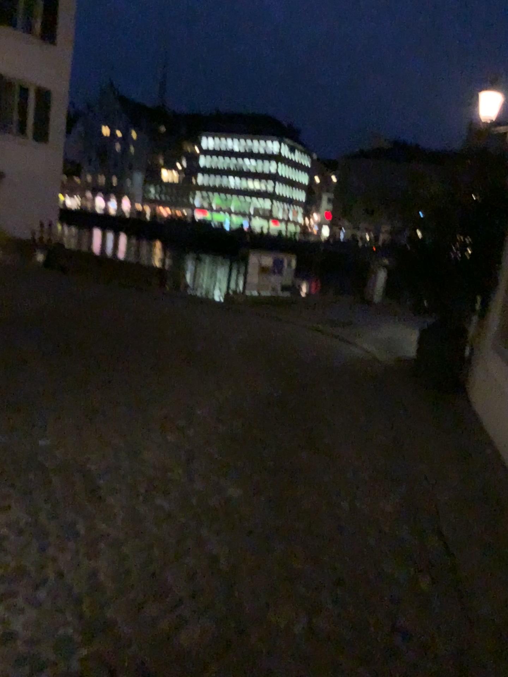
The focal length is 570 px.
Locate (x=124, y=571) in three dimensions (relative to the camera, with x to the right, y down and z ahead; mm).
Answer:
(-504, 940, 2215)

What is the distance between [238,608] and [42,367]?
3.47 metres

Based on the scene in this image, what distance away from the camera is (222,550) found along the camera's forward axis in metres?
2.48

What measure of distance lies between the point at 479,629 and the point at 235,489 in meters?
1.37

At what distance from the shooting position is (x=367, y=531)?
2889mm

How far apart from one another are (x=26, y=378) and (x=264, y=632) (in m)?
3.27

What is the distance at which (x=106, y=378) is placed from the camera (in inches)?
197

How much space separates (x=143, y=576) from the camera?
7.21 ft

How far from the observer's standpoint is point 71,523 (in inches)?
98.7

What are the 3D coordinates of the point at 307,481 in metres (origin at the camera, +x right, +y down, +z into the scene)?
(0.32, 0.91, 3.41)

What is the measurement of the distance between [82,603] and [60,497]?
82 cm

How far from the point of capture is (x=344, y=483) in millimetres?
3461

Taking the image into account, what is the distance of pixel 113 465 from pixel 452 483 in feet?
7.16

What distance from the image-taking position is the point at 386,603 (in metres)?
2.29

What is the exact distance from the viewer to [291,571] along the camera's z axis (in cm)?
241

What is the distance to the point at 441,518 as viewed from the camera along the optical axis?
125 inches

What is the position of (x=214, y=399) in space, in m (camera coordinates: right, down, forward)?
(-0.34, 0.59, 4.90)
